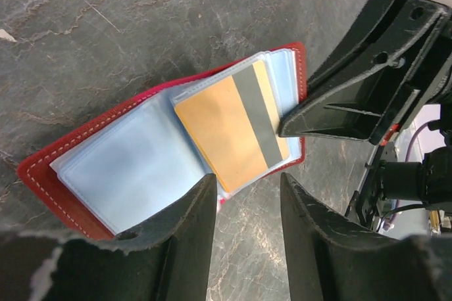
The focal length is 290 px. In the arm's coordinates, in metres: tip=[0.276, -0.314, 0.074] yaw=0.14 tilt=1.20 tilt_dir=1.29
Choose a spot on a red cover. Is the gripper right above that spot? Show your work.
Red cover: pixel (36, 173)
Spot straight below the gripper: (178, 180)
Offset right in the image ≈ -0.082 m
Offset up in the image ≈ 0.004 m
Image right, in the arm's axes = (cos(yaw), sin(yaw)) = (cos(0.14), sin(0.14)) = (0.990, 0.140)
Image up, in the arm's axes = (-sin(yaw), cos(yaw)) = (-0.140, 0.990)
Move = offset right × image right + offset up × image up = -0.082 × (0.990, 0.140) + 0.004 × (-0.140, 0.990) = (-0.082, -0.008) m
Goal = tip + move = (0.276, -0.314) + (-0.082, -0.008) = (0.194, -0.322) m
Length of the move = √((-0.082)² + (-0.008)²) = 0.082 m
Lined up (within 0.02 m)? 0.082 ≥ 0.02, so no
